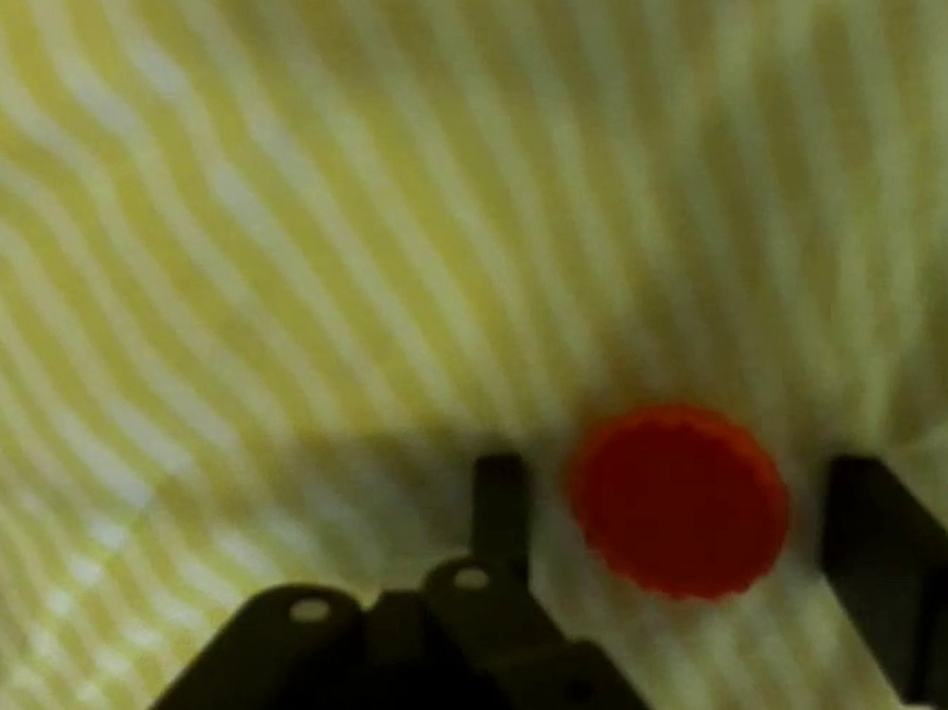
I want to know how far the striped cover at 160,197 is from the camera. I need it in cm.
Approx. 13.5 centimeters.
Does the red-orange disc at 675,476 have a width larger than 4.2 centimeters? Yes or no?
No.
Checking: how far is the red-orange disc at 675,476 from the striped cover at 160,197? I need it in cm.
Approx. 7.8 centimeters.
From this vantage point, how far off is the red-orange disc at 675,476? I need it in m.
Approx. 0.146 meters.
